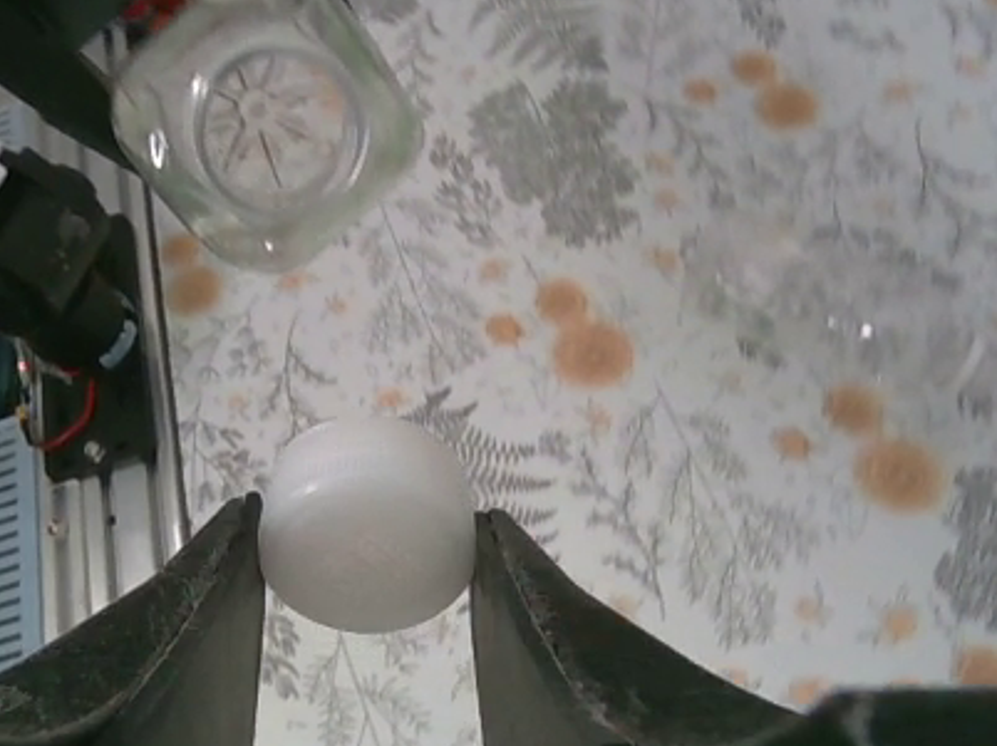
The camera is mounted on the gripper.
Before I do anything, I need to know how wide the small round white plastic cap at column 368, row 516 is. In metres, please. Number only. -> 0.029
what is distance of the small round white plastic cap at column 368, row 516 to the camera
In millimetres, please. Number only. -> 133
